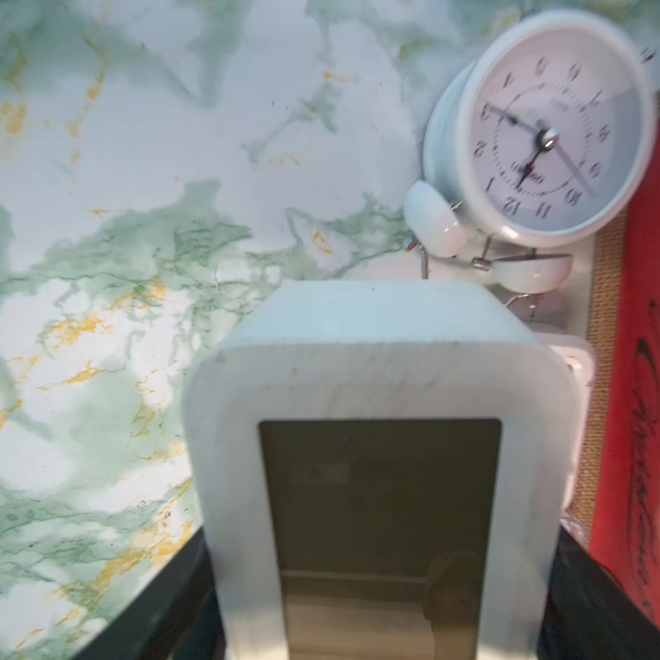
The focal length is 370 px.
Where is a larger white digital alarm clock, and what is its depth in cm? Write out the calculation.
Pixel: (384, 411)
Opposite edges: (193, 470), (573, 470)
Apparent size = 573 - 193 = 380 px
Actual size: about 6.8 cm
Depth = focal length * actual size / apparent size = 370 * 6.8 / 380 = 6.6 cm
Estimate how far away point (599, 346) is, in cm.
19.8
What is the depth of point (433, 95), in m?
0.173
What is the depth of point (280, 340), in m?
0.061
